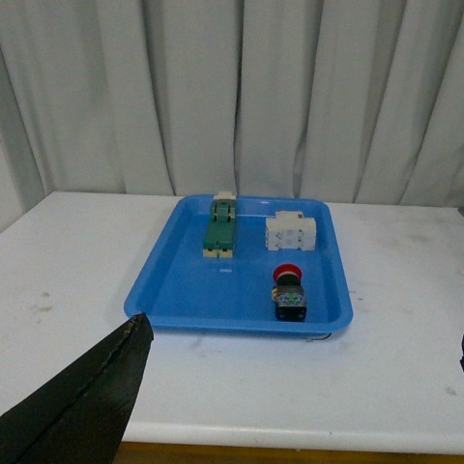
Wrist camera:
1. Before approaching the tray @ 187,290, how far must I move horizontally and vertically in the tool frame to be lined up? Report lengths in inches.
4.4 inches left / 9.8 inches down
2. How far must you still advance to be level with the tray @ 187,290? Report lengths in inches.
13.1 inches
